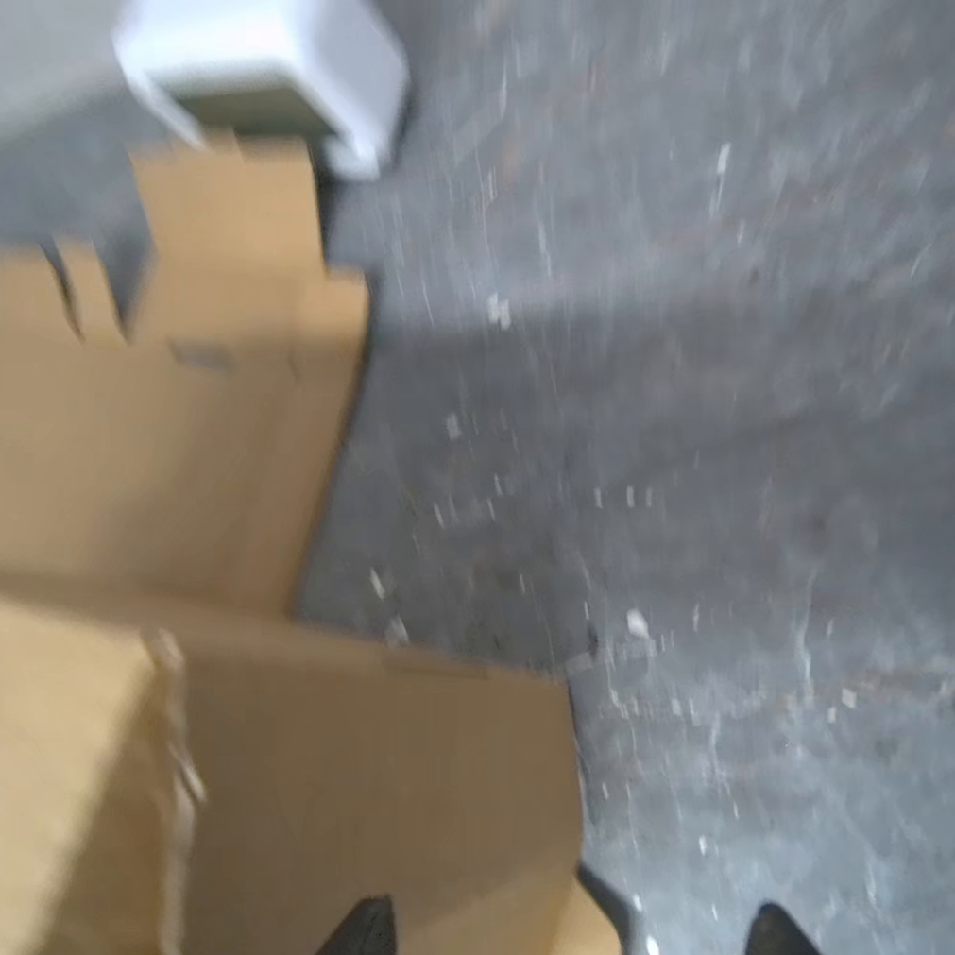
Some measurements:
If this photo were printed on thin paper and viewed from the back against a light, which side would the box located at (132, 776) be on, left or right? right
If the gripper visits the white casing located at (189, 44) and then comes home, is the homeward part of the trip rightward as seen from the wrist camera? yes
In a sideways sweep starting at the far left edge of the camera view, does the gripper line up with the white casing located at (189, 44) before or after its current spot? before
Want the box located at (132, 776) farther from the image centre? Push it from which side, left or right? right
